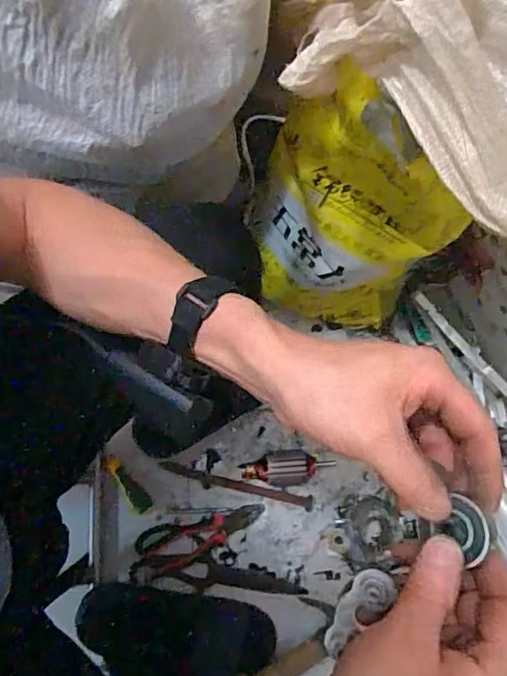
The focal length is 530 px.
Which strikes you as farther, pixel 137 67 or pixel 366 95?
pixel 366 95

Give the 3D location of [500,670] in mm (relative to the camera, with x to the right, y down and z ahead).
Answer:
(115, 155, 246)

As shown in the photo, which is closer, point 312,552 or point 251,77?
point 251,77

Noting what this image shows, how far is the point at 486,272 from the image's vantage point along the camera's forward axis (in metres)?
0.76

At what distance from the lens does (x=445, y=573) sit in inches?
10.39

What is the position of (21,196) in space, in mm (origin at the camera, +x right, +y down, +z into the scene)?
(-160, -98, 362)

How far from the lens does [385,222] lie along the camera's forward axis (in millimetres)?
573

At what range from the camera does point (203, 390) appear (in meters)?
0.85

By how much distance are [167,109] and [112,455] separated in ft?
1.95

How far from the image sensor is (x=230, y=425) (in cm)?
86.7

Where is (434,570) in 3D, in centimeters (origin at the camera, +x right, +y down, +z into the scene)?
(9.1, 11.7, 26.6)

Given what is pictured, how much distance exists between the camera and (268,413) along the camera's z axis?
871 millimetres

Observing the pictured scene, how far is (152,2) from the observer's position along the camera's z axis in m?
0.32

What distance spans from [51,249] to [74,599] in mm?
619

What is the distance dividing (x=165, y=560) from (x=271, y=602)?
17.2 cm

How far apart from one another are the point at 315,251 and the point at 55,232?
0.38 metres

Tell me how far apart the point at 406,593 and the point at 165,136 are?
1.163 feet

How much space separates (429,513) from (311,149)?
0.41 metres

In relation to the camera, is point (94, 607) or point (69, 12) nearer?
point (69, 12)

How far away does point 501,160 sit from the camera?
0.33 metres

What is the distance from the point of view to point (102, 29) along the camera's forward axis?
33.0cm

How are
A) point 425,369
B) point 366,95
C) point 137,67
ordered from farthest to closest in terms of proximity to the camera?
point 366,95 → point 137,67 → point 425,369

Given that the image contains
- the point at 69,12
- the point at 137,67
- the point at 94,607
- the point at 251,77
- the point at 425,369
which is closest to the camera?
the point at 425,369
